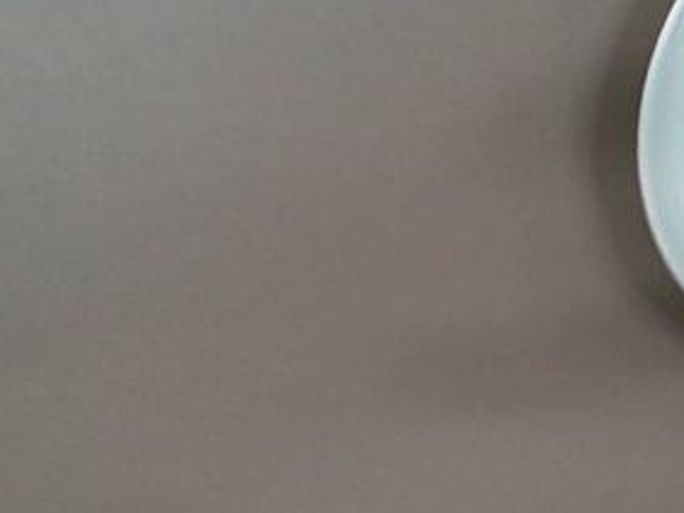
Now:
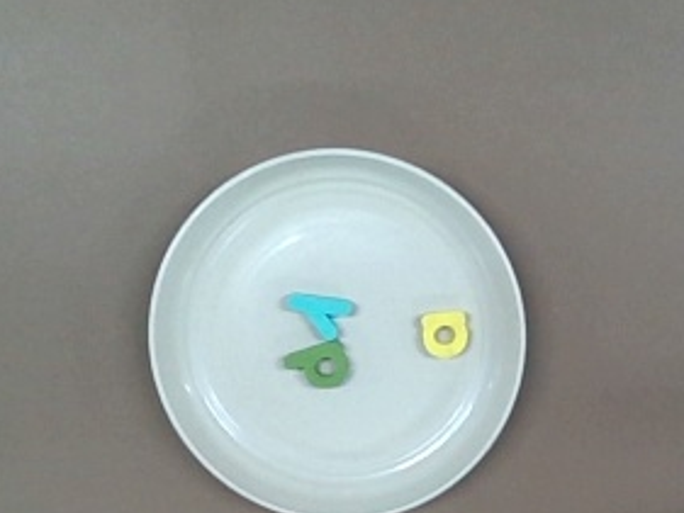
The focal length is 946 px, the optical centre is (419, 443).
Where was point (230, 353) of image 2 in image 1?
out of view
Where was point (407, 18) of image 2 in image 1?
out of view
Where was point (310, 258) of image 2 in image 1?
out of view
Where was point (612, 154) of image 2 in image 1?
out of view
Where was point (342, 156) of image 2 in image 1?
out of view
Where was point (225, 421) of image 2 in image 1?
out of view
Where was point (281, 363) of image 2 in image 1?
out of view
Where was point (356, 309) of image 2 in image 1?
out of view
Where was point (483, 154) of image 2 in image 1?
out of view
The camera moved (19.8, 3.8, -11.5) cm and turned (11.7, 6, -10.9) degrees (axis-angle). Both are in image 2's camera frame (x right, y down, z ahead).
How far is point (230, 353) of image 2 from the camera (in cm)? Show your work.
In image 1: out of view, so can't triangulate
Depth ≈ 51.5 cm
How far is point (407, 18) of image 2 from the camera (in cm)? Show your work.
In image 1: out of view, so can't triangulate
Depth ≈ 47.8 cm
